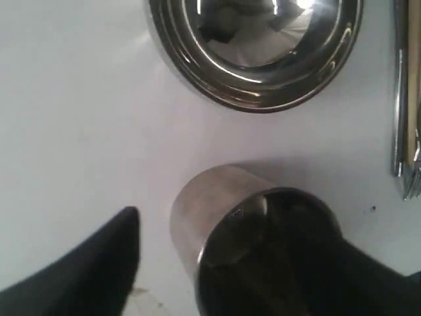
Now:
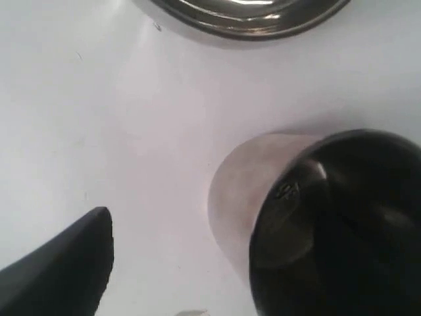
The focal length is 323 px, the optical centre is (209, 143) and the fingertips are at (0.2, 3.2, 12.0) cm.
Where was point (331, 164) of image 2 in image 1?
[272, 205]
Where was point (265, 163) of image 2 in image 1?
[226, 193]
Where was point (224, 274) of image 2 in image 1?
[173, 265]
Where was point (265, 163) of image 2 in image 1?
[226, 193]
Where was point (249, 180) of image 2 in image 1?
[210, 202]
